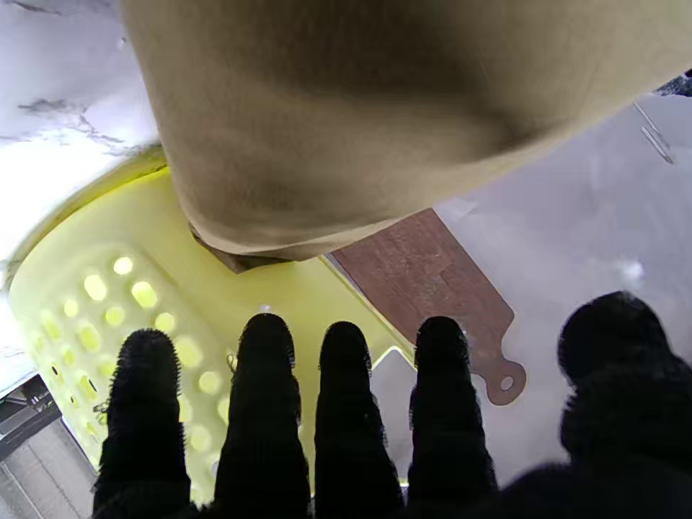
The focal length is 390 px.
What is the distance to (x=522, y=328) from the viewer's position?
1.758 feet

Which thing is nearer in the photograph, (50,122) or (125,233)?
(50,122)

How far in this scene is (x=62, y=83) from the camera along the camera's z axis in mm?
138

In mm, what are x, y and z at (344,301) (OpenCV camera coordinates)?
(-1, 23, 217)

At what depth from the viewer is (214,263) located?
0.20 meters

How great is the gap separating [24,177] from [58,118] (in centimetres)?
3.3

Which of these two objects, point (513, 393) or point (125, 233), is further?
point (513, 393)

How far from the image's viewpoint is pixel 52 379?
0.657ft

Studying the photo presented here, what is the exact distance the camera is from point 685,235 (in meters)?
0.66

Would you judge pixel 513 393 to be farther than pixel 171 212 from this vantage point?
Yes

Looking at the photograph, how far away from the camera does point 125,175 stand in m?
0.20

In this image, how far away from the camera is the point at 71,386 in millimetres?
192

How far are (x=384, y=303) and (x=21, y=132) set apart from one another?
1.338 ft

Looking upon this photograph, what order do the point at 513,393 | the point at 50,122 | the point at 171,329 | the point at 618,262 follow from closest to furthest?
the point at 50,122 → the point at 171,329 → the point at 513,393 → the point at 618,262

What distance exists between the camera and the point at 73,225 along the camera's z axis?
0.20m

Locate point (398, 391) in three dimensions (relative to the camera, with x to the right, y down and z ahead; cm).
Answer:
(6.3, 15.9, 46.9)

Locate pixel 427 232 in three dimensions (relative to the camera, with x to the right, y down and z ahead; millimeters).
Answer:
(114, -37, 549)

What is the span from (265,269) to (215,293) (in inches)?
1.12

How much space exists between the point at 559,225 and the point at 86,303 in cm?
61.8

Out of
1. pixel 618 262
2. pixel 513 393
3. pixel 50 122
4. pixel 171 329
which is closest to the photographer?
pixel 50 122

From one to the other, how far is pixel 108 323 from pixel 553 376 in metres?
0.53

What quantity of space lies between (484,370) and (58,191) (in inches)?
18.96

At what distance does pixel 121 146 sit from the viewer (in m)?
0.19
